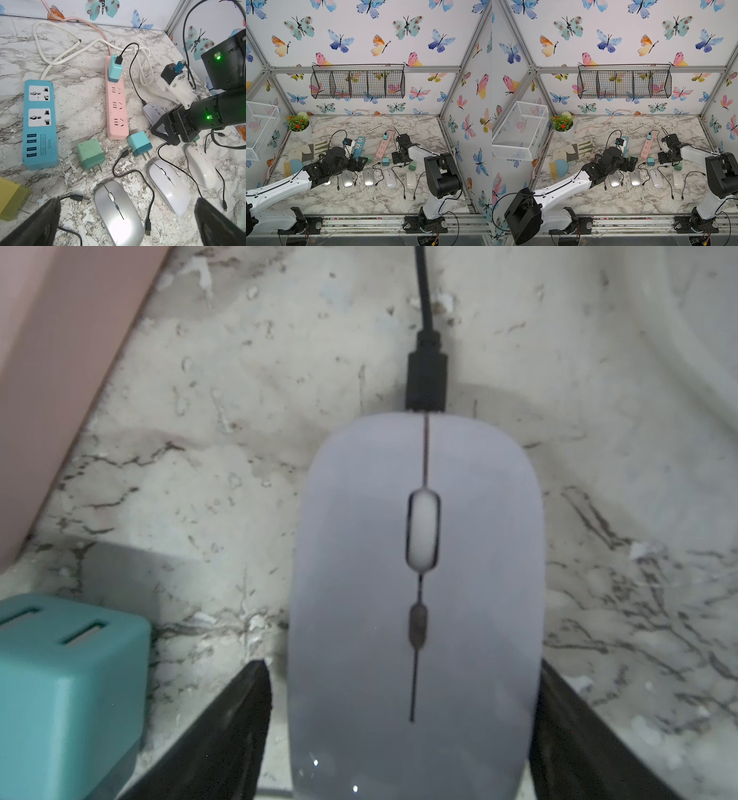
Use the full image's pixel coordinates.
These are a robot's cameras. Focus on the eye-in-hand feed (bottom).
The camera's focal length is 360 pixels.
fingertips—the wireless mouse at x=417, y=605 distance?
3.2 cm
